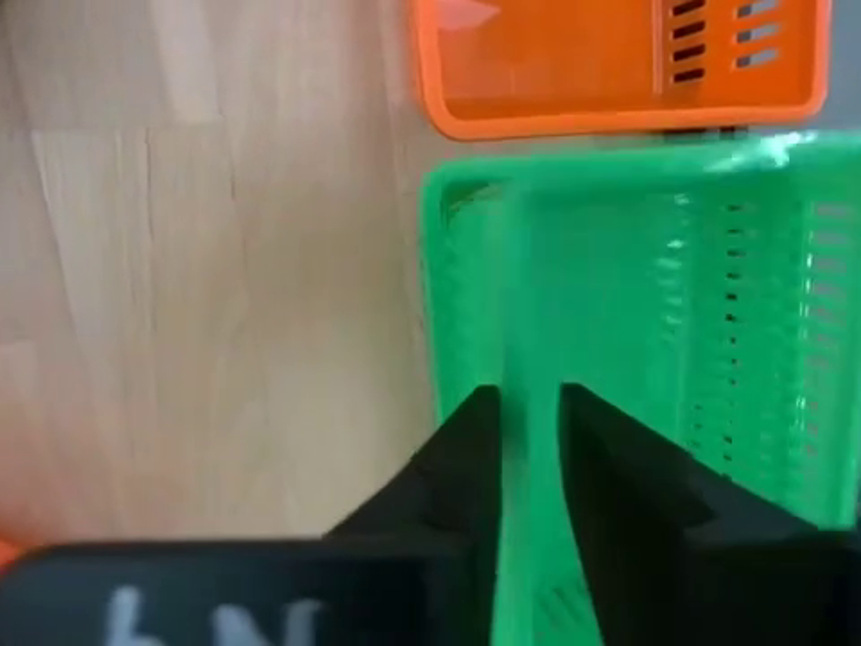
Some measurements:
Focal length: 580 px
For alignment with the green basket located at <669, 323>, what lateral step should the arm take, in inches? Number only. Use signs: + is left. -2
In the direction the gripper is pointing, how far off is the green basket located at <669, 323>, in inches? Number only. 3
